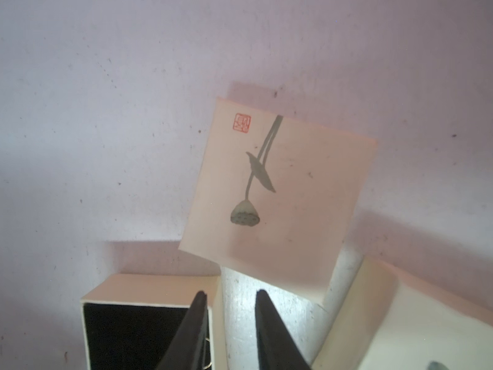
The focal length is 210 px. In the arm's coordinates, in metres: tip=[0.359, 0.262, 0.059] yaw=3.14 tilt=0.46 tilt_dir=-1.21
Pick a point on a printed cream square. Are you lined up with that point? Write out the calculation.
Printed cream square: pixel (280, 198)
Spot straight below the gripper: (240, 276)
Error right in the image ≈ 0.022 m
Error up in the image ≈ 0.043 m
Image right, in the arm's axes = (cos(yaw), sin(yaw)) = (cos(3.14), sin(3.14)) = (-1.000, 0.002)
Image up, in the arm's axes = (-sin(yaw), cos(yaw)) = (-0.002, -1.000)
Move = error right × image right + error up × image up = 0.022 × (-1.000, 0.002) + 0.043 × (-0.002, -1.000) = (-0.022, -0.043) m
Goal = tip + move = (0.359, 0.262) + (-0.022, -0.043) = (0.337, 0.219) m
Length of the move = √((-0.022)² + (-0.043)²) = 0.048 m
Lined up (within 0.02 m)? 0.048 ≥ 0.02, so no
